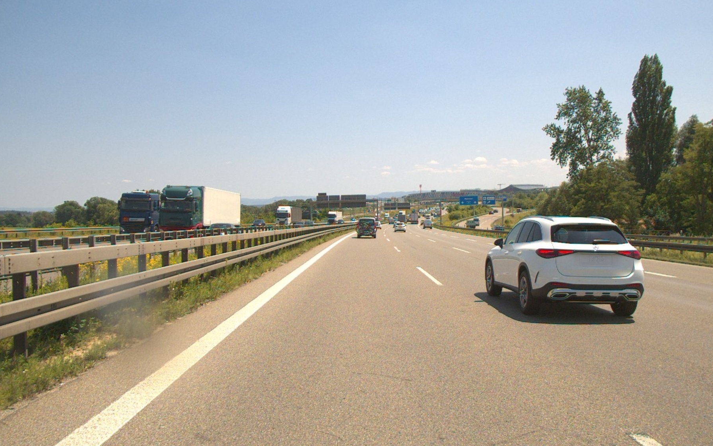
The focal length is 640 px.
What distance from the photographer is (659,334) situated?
8.84 metres

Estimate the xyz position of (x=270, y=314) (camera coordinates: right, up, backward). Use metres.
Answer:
(-1.43, -1.44, -10.60)

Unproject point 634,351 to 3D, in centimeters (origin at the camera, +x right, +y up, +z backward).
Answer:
(340, -149, -774)

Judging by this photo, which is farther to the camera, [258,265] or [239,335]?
[258,265]

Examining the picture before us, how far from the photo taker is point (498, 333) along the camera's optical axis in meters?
8.93

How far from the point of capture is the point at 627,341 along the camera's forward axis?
8.34m

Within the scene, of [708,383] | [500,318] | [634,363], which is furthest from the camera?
[500,318]

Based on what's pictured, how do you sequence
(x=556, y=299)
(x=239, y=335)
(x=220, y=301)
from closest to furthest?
(x=239, y=335) < (x=556, y=299) < (x=220, y=301)

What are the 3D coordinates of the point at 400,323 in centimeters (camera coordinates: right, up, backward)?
(67, -146, -967)

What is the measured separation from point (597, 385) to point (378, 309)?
18.2 ft

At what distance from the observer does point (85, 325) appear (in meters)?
8.29

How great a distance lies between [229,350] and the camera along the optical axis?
25.0 ft

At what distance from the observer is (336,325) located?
954cm

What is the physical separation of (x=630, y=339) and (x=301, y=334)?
14.6 feet

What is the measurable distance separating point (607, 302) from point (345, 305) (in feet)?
15.3

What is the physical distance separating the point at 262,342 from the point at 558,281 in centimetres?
433

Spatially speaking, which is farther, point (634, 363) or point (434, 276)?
point (434, 276)

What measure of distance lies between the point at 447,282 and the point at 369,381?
10.5m

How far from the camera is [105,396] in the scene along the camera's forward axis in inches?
219

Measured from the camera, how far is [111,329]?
860 centimetres

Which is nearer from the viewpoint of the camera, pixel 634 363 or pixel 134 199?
pixel 634 363

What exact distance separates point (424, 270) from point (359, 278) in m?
3.52

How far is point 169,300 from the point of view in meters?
12.0
